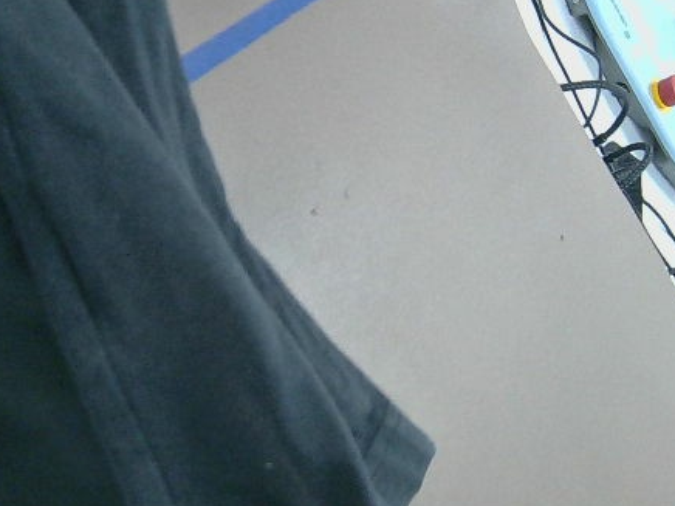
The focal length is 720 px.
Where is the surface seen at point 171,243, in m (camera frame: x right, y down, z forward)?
(-0.043, -0.002, 0.185)

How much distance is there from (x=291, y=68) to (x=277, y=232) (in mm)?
74

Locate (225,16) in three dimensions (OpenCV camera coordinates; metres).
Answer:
(-0.045, -0.095, 0.285)

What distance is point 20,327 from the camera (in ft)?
0.611

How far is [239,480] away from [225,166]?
0.127 metres

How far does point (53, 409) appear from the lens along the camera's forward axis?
186 millimetres

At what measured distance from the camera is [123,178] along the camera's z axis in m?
0.186

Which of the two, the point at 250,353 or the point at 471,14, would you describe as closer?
the point at 250,353

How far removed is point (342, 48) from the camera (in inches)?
12.75

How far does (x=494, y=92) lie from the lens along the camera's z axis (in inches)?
15.48

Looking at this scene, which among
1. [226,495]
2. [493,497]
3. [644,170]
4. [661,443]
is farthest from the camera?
[644,170]

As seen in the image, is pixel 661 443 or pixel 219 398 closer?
pixel 219 398

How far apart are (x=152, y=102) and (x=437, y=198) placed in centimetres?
16.0

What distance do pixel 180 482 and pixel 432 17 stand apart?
277 mm

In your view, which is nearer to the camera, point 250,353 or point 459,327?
point 250,353

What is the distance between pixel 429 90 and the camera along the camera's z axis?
1.172 ft

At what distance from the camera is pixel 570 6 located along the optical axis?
0.681 meters

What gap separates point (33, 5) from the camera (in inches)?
7.65

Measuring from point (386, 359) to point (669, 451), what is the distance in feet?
0.755

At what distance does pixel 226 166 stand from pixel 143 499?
0.131 metres

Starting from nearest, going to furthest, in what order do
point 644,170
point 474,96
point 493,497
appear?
point 493,497, point 474,96, point 644,170

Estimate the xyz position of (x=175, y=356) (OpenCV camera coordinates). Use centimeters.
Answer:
(-4.2, 2.7, 18.3)

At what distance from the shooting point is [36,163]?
0.602 feet
